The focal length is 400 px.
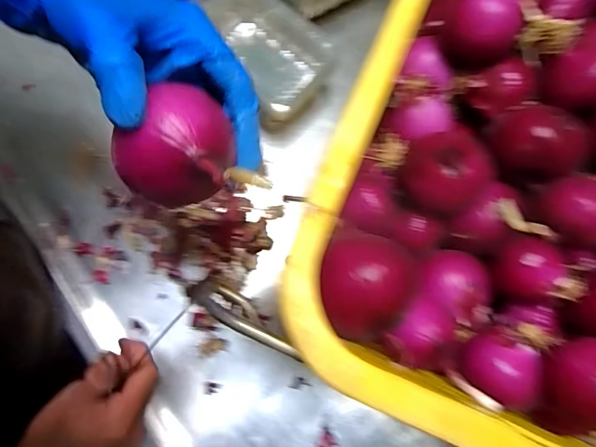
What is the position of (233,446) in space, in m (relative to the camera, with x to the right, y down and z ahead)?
(-0.078, 0.259, 0.480)

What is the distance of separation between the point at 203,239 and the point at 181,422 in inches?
8.57

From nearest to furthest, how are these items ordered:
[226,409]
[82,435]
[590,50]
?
[82,435]
[590,50]
[226,409]

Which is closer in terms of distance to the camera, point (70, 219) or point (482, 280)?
point (482, 280)

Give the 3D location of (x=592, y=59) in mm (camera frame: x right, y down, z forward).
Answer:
(279, -158, 393)

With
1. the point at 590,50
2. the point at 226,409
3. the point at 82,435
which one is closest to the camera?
the point at 82,435

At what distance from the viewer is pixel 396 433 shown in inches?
19.83

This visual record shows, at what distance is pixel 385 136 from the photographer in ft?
1.402

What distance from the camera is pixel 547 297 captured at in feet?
1.279

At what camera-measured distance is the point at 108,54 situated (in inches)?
6.47

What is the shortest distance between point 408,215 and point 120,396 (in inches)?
12.01

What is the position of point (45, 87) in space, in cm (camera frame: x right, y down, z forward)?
(-38.5, -20.6, 56.9)

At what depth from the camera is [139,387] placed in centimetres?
31.5

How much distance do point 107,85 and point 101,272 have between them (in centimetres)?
40.3

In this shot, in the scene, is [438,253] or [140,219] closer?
[438,253]

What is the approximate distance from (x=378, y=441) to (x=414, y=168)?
0.332m

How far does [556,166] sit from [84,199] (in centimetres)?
55.8

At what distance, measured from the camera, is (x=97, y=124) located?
1.849ft

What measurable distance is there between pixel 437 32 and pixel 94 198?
47.9 centimetres

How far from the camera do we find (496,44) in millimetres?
415

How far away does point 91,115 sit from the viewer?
1.857 feet

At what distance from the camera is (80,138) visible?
0.551 metres

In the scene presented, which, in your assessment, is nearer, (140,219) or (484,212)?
(484,212)
